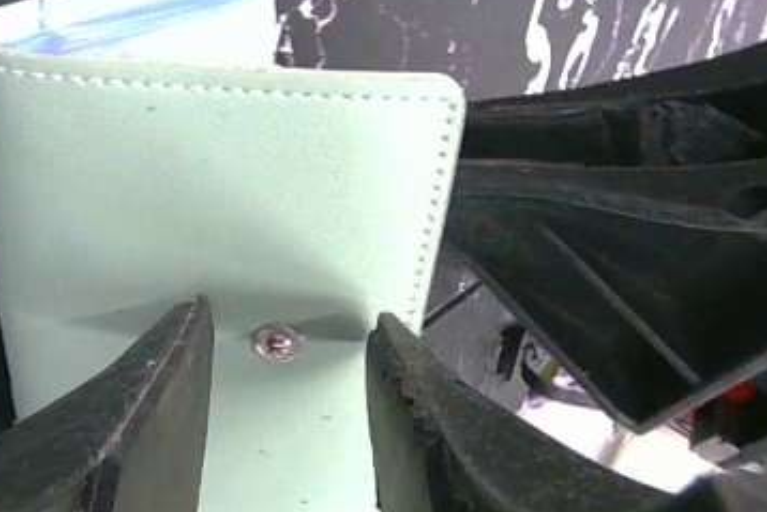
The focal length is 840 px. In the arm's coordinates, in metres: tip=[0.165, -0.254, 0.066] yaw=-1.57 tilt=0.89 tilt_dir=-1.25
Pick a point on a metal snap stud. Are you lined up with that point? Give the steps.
Metal snap stud: pixel (279, 343)
Going straight down, the gripper lands at: (272, 315)
Error right in the picture ~ 0.001 m
Error up in the picture ~ -0.008 m
Picture right, in the arm's axes = (cos(yaw), sin(yaw)) = (cos(-1.57), sin(-1.57)) = (0.001, -1.000)
Picture up, in the arm's axes = (-sin(yaw), cos(yaw)) = (1.000, 0.001)
Move = error right * picture right + error up * picture up = 0.001 * (0.001, -1.000) + (-0.008) * (1.000, 0.001) = (-0.008, -0.001) m
New position = tip + move = (0.165, -0.254) + (-0.008, -0.001) = (0.157, -0.255) m
Length of the move = sqrt((-0.008)**2 + (-0.001)**2) = 0.008 m
Lined up (within 0.02 m)? 0.008 < 0.02, so yes
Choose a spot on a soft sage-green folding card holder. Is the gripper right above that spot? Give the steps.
Soft sage-green folding card holder: pixel (279, 193)
Going straight down, the gripper lands at: (272, 315)
Error right in the picture ~ 0.002 m
Error up in the picture ~ 0.024 m
Picture right, in the arm's axes = (cos(yaw), sin(yaw)) = (cos(-1.57), sin(-1.57)) = (0.001, -1.000)
Picture up, in the arm's axes = (-sin(yaw), cos(yaw)) = (1.000, 0.001)
Move = error right * picture right + error up * picture up = 0.002 * (0.001, -1.000) + 0.024 * (1.000, 0.001) = (0.024, -0.002) m
New position = tip + move = (0.165, -0.254) + (0.024, -0.002) = (0.189, -0.256) m
Length of the move = sqrt(0.024**2 + (-0.002)**2) = 0.024 m
Lined up (within 0.02 m)? 0.024 >= 0.02, so no
